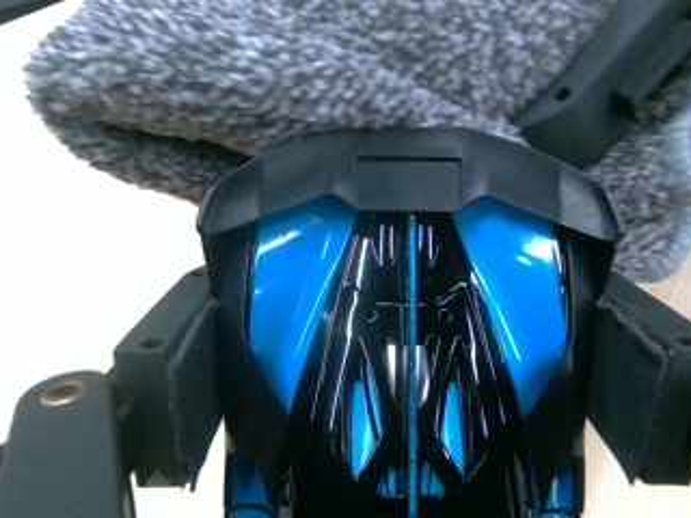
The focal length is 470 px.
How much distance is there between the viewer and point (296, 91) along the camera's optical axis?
0.09 metres

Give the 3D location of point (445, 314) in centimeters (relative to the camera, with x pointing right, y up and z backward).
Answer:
(1.6, -0.9, -7.5)

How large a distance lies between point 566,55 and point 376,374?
0.229ft

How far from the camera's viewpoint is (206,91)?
0.09 meters

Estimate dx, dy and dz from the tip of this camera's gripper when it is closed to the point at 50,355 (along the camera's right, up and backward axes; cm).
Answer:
(-13.7, -3.4, -8.7)

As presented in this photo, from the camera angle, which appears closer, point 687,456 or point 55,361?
point 687,456

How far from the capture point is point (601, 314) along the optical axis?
77 millimetres

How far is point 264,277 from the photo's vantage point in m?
0.08

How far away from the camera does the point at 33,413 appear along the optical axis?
0.06m

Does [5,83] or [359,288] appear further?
[5,83]

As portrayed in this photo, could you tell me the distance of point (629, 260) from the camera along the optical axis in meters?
0.10

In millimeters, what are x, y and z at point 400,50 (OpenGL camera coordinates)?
(10, 39, -88)

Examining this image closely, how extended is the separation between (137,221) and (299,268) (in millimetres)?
196

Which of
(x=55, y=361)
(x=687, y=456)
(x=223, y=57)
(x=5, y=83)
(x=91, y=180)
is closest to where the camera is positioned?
(x=687, y=456)

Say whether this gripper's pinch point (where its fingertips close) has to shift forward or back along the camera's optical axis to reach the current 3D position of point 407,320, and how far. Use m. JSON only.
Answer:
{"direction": "back", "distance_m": 0.038}

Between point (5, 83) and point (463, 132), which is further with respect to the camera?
point (5, 83)

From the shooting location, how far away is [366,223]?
7.7 centimetres

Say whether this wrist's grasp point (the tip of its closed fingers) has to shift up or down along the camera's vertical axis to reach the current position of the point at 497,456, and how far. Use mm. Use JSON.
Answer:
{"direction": "down", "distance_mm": 24}

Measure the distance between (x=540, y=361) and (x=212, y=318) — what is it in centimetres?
5.5

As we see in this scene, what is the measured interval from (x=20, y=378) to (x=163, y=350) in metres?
0.17

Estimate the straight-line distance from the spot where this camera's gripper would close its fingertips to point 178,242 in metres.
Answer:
0.16

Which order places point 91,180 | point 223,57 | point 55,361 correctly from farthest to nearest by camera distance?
point 91,180, point 55,361, point 223,57

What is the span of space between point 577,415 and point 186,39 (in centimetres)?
9.4

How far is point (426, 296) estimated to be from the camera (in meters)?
0.07

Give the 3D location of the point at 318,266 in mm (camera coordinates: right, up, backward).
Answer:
(-4, -1, -77)

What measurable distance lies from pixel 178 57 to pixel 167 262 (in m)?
0.16

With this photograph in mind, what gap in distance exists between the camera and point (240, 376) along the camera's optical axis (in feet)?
0.26
